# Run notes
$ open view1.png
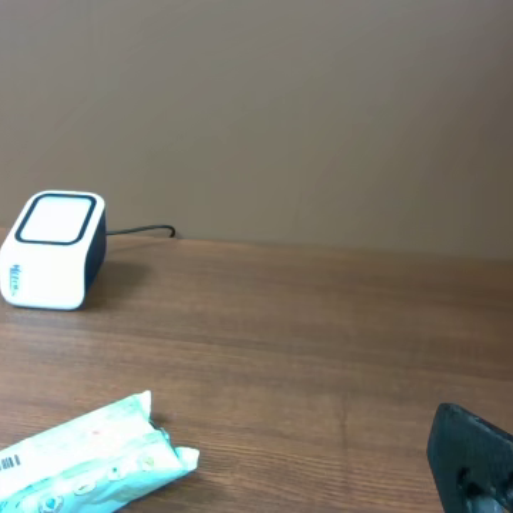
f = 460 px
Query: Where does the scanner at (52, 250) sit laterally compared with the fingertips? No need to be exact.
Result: 15 cm to the left
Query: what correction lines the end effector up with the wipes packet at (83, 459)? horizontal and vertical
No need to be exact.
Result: 7 cm to the left and 15 cm down
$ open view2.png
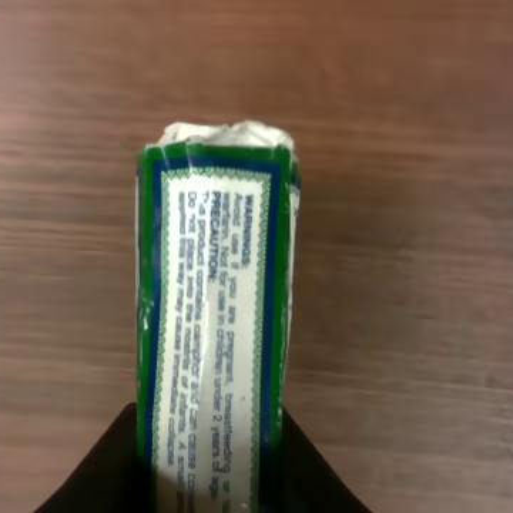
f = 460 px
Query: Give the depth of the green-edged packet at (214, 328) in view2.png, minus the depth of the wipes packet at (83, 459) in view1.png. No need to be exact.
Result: -20 cm
